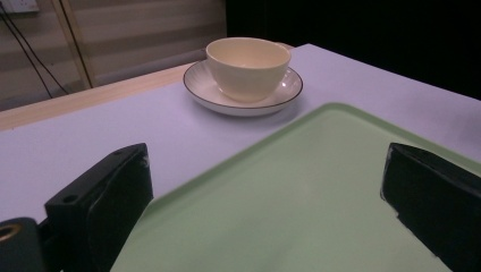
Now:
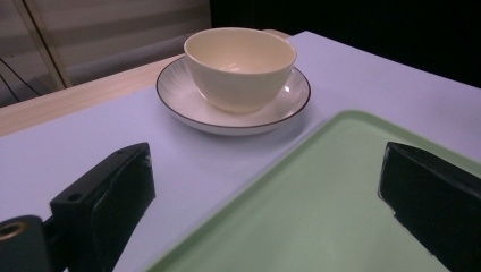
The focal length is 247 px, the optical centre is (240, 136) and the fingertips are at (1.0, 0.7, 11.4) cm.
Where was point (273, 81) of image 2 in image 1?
[272, 75]
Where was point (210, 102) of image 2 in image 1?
[225, 93]
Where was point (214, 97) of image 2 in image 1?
[227, 88]
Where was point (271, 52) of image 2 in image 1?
[271, 55]
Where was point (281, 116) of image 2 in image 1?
[278, 102]
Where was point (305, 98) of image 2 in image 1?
[298, 90]
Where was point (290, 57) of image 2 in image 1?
[286, 58]
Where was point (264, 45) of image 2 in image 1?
[266, 50]
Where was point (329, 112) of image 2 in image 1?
[317, 104]
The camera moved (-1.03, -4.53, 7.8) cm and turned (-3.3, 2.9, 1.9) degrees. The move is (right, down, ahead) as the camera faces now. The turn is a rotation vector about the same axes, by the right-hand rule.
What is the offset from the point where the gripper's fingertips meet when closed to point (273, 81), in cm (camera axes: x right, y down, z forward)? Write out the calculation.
Match in image 1: (272, 75)
Lens distortion: small
With the camera's turn undone = (272, 75) rotated by (3.3, -2.9, -1.9) degrees = (257, 59)
Parallax in y = 59 - 81 = -22 px
Pixels from centre = 59 - 136 = -77 px
Depth = (focal length × move down - pixels from centre × move ahead) / parallax = (247 × (-4.53) - (-77) × 7.8) / (-22) = (-1118.91 - (-600.6)) / (-22) = -518.31 / (-22) = 23.6 cm
Right of the camera = (x - centre x) × depth / focal length = (273 - 240) × 23.6 / 247 = 3.2 cm
Down from the camera = (y - centre y) × depth / focal length = (81 - 136) × 23.6 / 247 = -5.3 cm
From the fingertips = (right, down, depth) - fingertips = (3.2, -5.3, 23.6) - (1.0, 0.7, 11.4) = (2.2, -6.0, 12.2) cm
Between the fingers? no
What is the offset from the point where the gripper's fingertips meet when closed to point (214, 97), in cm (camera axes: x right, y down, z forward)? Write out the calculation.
Match in image 1: (227, 88)
Lens distortion: small
With the camera's turn undone = (227, 88) rotated by (3.3, -2.9, -1.9) degrees = (212, 73)
Parallax in y = 73 - 97 = -24 px
Pixels from centre = 73 - 136 = -63 px
Depth = (focal length × move down - pixels from centre × move ahead) / parallax = (247 × (-4.53) - (-63) × 7.8) / (-24) = (-1118.91 - (-491.4)) / (-24) = -627.51 / (-24) = 26.1 cm
Right of the camera = (x - centre x) × depth / focal length = (214 - 240) × 26.1 / 247 = -2.7 cm
Down from the camera = (y - centre y) × depth / focal length = (97 - 136) × 26.1 / 247 = -4.1 cm
From the fingertips = (right, down, depth) - fingertips = (-2.7, -4.1, 26.1) - (1.0, 0.7, 11.4) = (-3.7, -4.8, 14.7) cm
Between the fingers? no
